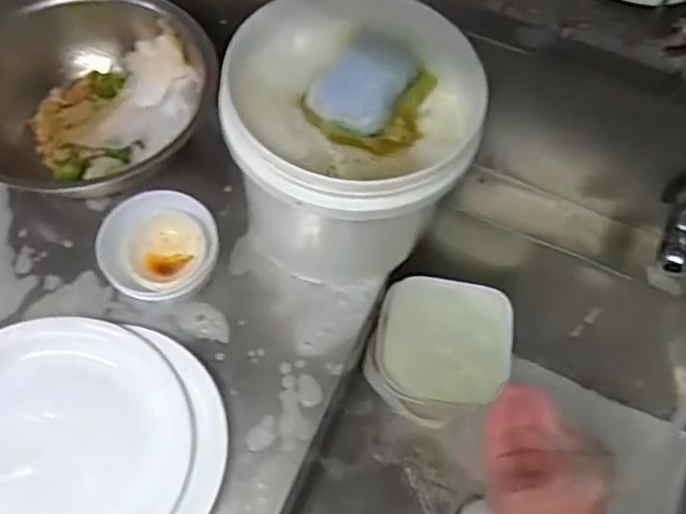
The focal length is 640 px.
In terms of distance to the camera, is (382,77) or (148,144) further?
(148,144)

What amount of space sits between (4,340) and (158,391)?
5.56 inches

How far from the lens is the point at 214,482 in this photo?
0.550 metres

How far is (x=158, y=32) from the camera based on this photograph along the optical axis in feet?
2.286

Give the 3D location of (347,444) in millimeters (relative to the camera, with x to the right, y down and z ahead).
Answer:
(6, 256, 881)

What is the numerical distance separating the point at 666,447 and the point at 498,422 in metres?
0.469

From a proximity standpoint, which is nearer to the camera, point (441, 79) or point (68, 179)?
point (441, 79)

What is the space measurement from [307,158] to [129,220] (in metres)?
0.187

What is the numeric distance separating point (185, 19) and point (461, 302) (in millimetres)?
450

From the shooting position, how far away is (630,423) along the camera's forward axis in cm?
87.8

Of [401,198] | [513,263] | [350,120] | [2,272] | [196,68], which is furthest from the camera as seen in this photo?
[513,263]

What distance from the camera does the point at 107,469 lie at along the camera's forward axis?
548 millimetres

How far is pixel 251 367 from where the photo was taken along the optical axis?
61.3 cm

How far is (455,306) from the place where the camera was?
776 mm

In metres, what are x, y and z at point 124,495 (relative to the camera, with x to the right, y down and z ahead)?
(-0.184, 0.201, 0.541)

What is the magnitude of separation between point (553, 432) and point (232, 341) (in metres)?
0.305

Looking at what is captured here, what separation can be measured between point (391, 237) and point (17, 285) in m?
0.372

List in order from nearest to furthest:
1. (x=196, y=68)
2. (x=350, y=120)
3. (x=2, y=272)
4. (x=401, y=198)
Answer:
1. (x=401, y=198)
2. (x=350, y=120)
3. (x=2, y=272)
4. (x=196, y=68)

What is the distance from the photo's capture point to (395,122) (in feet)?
1.865

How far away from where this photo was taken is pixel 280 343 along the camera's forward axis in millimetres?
622

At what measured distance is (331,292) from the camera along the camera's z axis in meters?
0.646

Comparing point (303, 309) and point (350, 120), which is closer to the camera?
point (350, 120)

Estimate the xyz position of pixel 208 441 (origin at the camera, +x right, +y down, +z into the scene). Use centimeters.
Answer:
(-11.7, 16.1, 55.9)
